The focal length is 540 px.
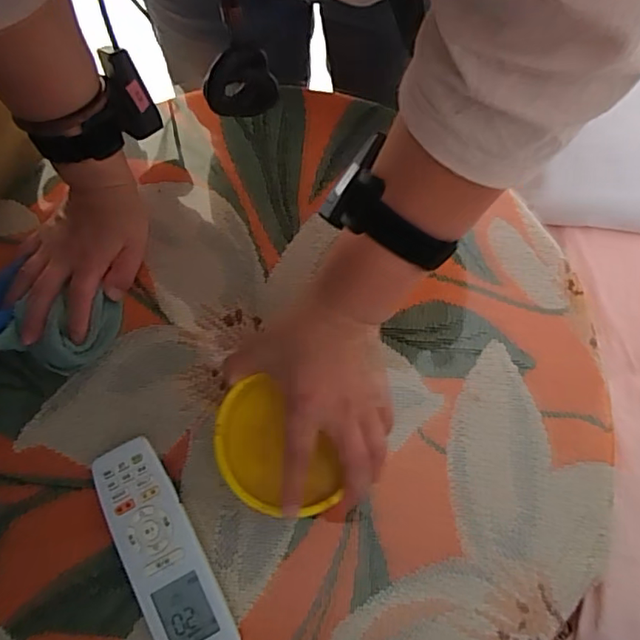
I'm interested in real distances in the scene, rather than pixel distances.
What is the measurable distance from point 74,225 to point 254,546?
289mm

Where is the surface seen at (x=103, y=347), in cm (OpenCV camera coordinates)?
(-17.7, 2.3, 43.6)

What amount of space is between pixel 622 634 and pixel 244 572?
276mm

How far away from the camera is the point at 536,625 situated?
0.369 metres

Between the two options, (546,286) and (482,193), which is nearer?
(482,193)

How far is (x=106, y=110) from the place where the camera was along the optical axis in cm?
40.5

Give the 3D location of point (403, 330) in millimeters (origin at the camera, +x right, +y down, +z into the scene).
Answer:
(68, 9, 439)

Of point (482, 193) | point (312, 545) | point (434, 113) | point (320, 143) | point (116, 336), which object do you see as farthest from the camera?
point (320, 143)

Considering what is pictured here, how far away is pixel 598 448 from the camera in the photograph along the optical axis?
1.321ft

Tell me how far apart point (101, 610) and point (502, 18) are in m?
0.435

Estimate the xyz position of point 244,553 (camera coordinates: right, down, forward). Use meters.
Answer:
(-0.055, 0.170, 0.390)

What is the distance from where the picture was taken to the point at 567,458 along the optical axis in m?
0.401

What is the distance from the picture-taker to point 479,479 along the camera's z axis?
1.320 feet

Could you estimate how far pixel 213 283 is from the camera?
46.0 centimetres

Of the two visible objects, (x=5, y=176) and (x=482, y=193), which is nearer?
(x=482, y=193)

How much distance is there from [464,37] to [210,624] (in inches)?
15.06

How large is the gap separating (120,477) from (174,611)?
98 millimetres

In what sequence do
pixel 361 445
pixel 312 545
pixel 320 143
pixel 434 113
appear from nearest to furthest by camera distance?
pixel 434 113
pixel 361 445
pixel 312 545
pixel 320 143

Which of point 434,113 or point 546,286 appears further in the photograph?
point 546,286

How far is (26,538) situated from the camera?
0.397m

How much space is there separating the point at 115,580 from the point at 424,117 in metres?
0.371

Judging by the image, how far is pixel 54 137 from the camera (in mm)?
400

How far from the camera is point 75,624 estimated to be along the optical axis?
378 mm
